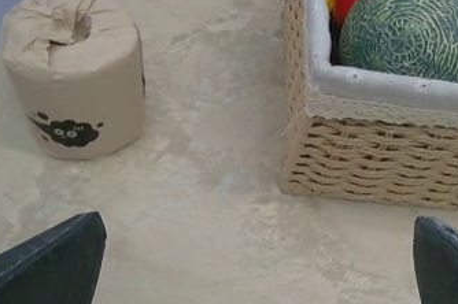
### Tapping the woven wicker basket at pixel [366, 147] on its right edge sends it which way, toward the centre or away from the centre of the image?
toward the centre

### If the kraft roll were nudged toward the picture's centre line, which way would it travel, left or right?
right

